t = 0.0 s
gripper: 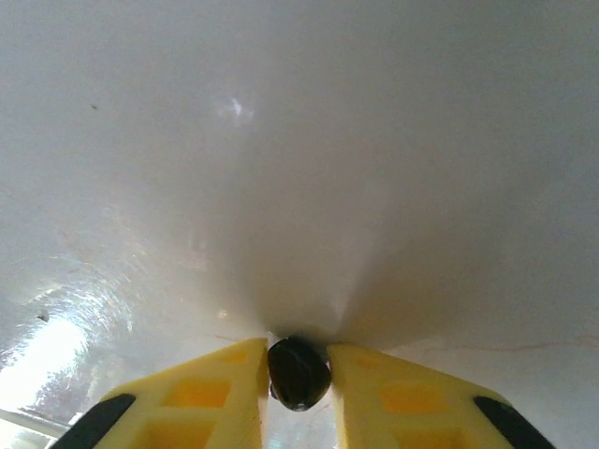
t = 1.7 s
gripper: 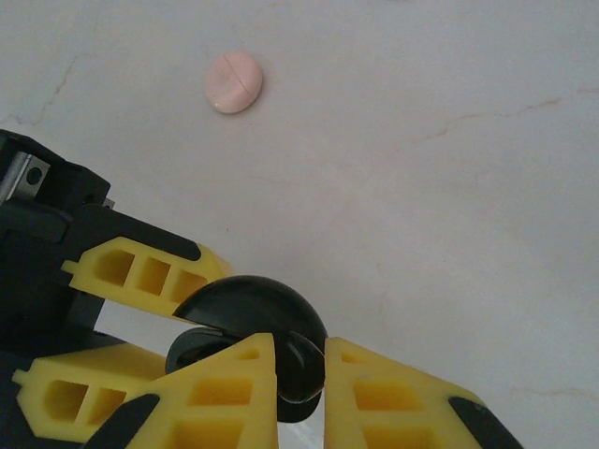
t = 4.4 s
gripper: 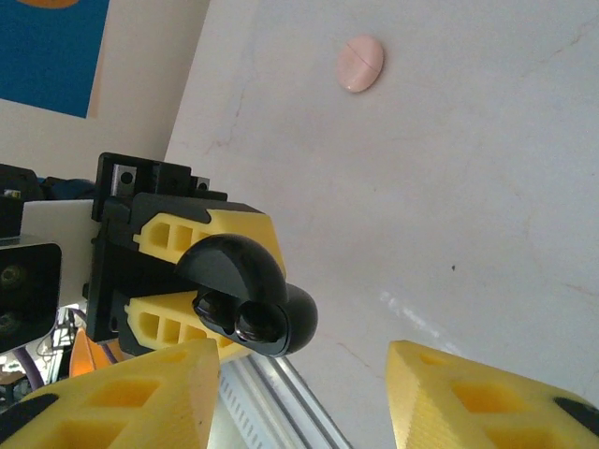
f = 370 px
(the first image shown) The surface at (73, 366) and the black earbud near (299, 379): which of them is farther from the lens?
the surface at (73, 366)
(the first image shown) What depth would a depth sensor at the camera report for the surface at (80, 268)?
9.1 centimeters
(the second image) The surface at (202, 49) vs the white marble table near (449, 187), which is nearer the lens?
the white marble table near (449, 187)
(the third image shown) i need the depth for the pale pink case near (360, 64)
32.5 centimeters
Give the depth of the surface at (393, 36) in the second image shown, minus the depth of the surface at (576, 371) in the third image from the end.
19.6 centimeters
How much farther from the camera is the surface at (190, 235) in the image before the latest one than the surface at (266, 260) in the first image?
21.9 centimeters
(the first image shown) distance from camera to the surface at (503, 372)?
7.8 centimeters
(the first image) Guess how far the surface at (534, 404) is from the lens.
8.4 centimeters
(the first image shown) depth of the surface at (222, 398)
7.2 centimeters
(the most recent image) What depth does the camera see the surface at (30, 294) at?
14.3 centimeters
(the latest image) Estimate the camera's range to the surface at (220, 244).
12.0 centimeters
